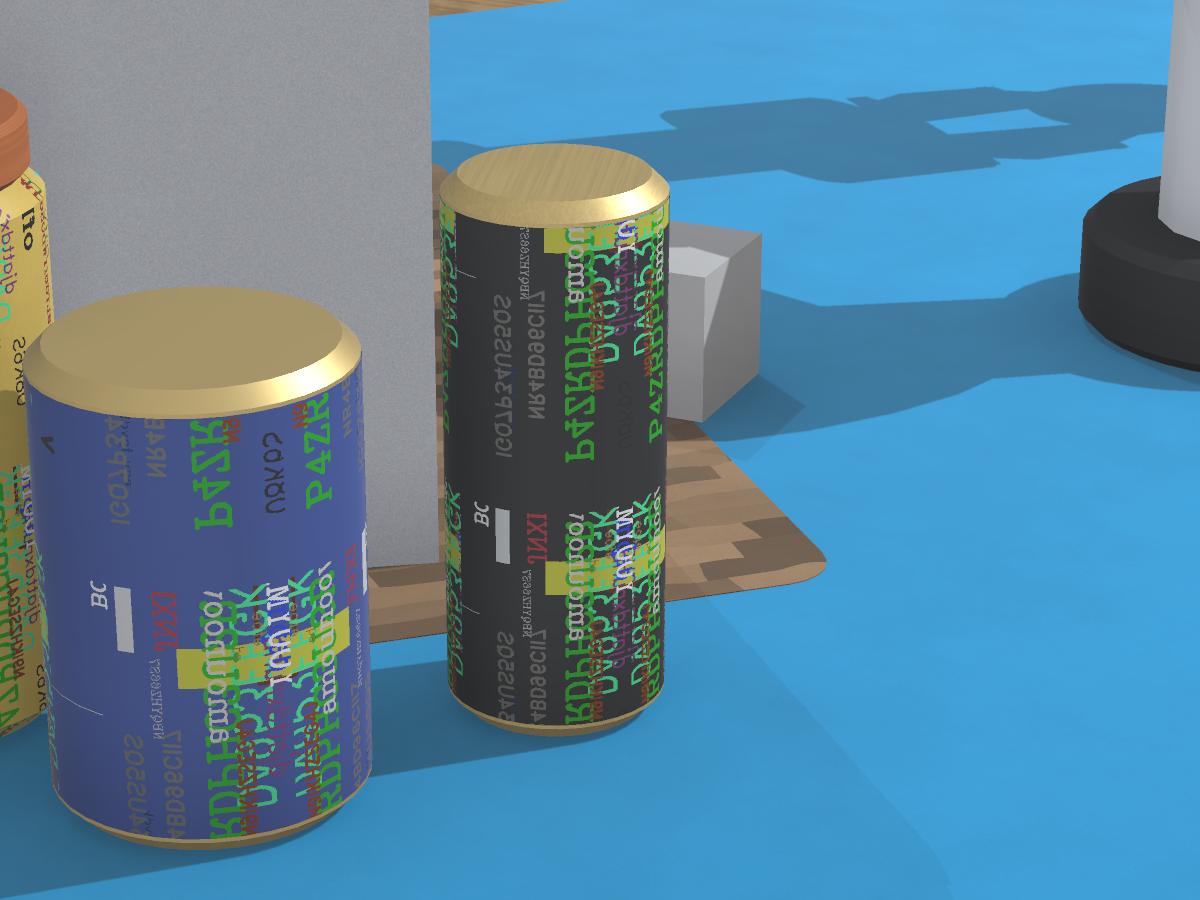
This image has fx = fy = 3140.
estimated depth of the can seen at [555, 435] (cm): 72
estimated depth of the point at [847, 849] (cm): 70
estimated depth of the point at [1100, 331] (cm): 100
estimated depth of the point at [482, 302] (cm): 71
